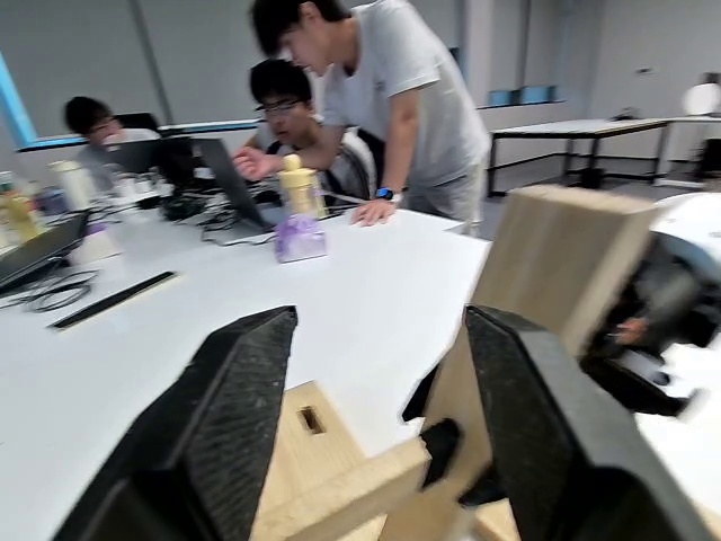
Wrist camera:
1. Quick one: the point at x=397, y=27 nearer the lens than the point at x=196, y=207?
Yes
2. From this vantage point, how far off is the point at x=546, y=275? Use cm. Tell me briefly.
Maybe 11.9 cm.
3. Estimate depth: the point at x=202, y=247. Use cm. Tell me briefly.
Depth: 83.6 cm.
